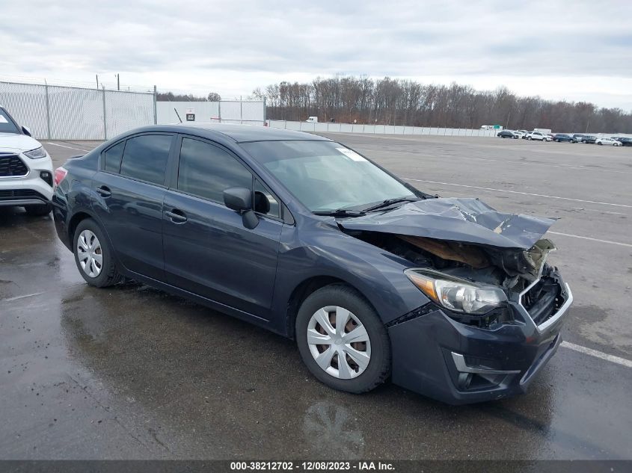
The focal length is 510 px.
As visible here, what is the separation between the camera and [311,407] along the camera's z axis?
320cm

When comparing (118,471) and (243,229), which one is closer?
(118,471)

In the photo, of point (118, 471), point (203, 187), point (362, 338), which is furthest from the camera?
point (203, 187)

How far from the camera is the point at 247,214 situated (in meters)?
3.70

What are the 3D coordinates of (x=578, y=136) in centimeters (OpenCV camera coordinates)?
(4035, -1540, 7862)

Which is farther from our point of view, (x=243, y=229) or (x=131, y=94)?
(x=131, y=94)

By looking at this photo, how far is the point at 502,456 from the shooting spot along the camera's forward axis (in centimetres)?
282

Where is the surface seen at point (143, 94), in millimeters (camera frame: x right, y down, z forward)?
(-9689, -7970, 28688)

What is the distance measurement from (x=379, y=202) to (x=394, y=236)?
0.79 metres

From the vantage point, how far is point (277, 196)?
12.1 feet

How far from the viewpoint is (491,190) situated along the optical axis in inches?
535

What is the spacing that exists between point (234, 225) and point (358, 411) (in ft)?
5.17

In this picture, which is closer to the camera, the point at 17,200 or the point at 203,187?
the point at 203,187

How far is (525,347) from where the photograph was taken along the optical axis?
2.95 m

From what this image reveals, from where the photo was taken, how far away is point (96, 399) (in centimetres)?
321

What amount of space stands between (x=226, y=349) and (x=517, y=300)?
2158 mm

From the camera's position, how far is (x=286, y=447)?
2.81 metres

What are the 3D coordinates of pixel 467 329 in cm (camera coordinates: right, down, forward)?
(85, 52, 287)

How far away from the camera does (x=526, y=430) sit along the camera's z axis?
3.06 metres

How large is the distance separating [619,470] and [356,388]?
4.89ft

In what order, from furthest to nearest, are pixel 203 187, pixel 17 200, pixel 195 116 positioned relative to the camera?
pixel 195 116
pixel 17 200
pixel 203 187

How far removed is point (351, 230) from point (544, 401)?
5.62 feet

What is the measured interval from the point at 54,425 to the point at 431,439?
217 centimetres
